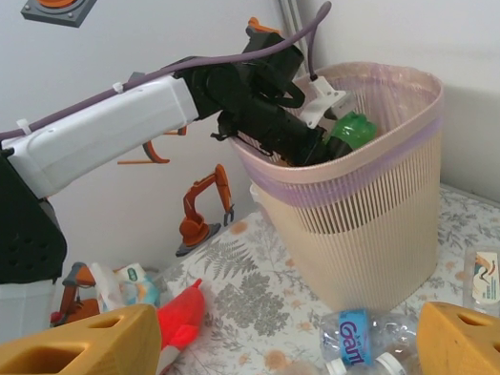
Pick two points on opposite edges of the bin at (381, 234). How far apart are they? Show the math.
Actual size ≈ 23.7 cm
Edges: (253, 183), (438, 189)
Size in the image = sqrt((438 - 253)^2 + (189 - 183)^2) = 185 px
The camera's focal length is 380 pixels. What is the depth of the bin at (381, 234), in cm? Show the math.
Depth = focal length * actual size / size in the image = 380 * 23.7 / 185 = 48.7 cm
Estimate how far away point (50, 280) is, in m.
0.36
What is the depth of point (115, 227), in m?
0.76
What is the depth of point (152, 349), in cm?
9.0
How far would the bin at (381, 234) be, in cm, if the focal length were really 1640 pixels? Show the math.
Depth = focal length * actual size / size in the image = 1640 * 23.7 / 185 = 210.1 cm
